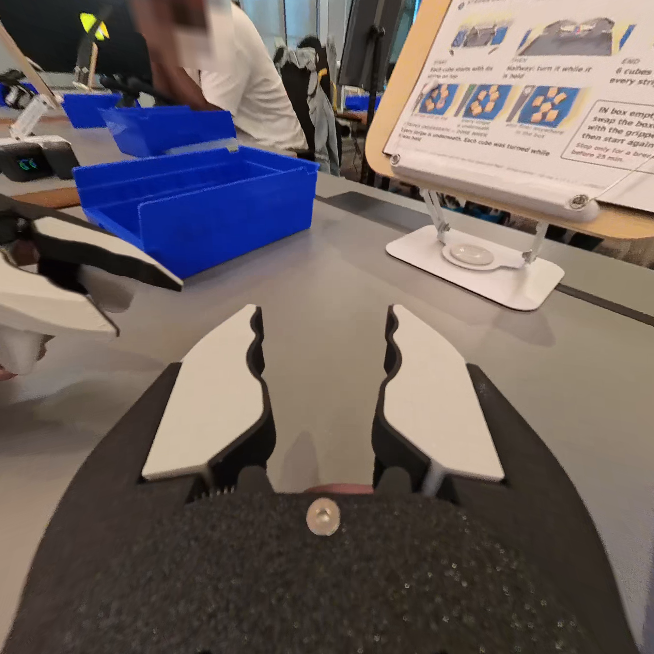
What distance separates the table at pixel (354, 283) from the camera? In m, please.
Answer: Roughly 0.371 m.
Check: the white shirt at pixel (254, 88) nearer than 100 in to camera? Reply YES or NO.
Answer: YES
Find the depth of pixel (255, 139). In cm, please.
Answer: Approximately 119.6 cm.
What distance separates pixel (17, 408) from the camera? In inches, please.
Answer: About 8.6 in from the camera.
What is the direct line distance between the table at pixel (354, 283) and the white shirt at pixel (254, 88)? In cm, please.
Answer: My estimate is 117.6 cm.
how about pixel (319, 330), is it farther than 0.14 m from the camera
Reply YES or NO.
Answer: YES
